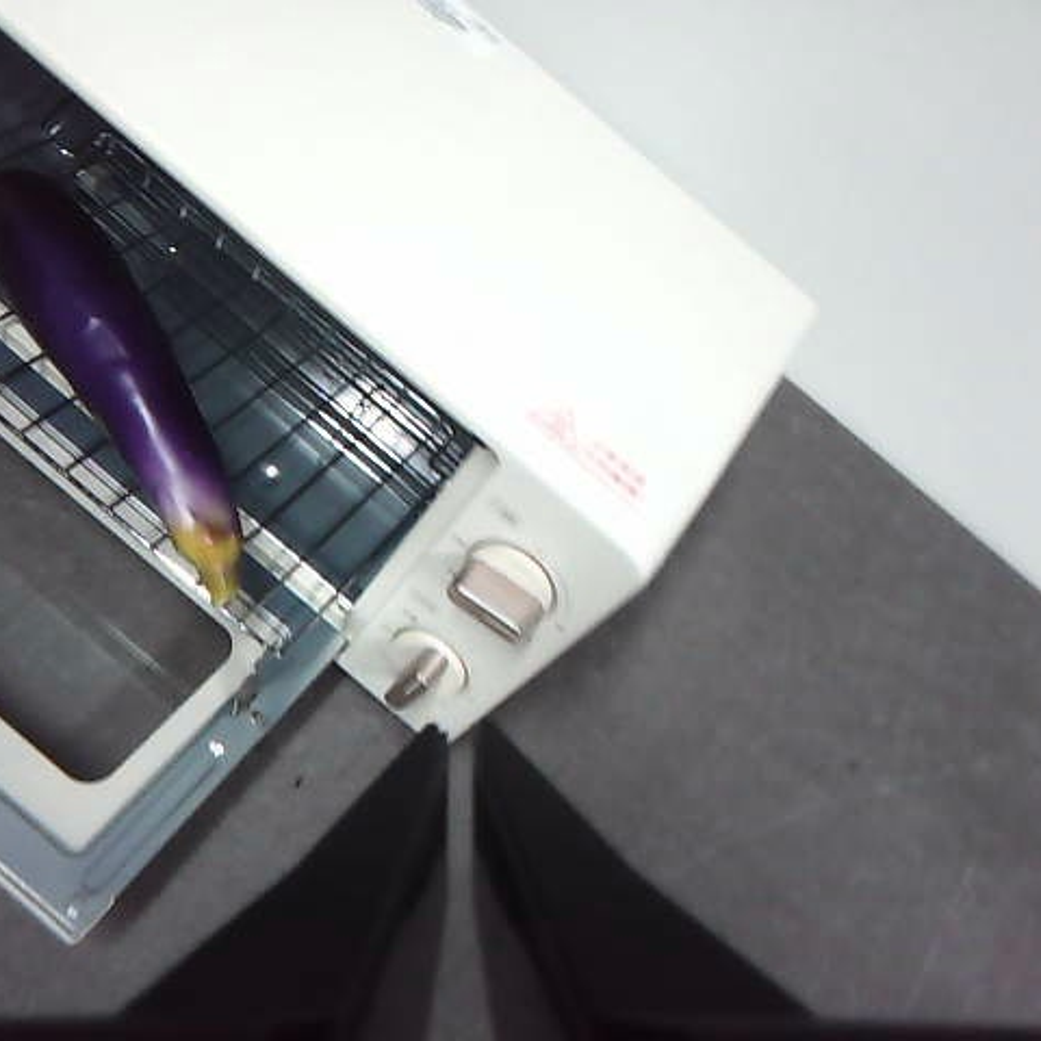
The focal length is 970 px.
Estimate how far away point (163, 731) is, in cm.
39.0
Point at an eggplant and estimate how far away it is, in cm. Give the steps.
Position in the image: (74, 293)
Endpoints: (86, 403), (168, 347)
Span in pixels = sqrt((168 - 86)^2 + (403 - 347)^2) = 99 px
Real span ≈ 3.8 cm
Distance from the camera = focal length * real span / span in pixels = 970 * 3.8 / 99 = 37.2 cm
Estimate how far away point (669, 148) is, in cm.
72.7
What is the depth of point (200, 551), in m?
0.370
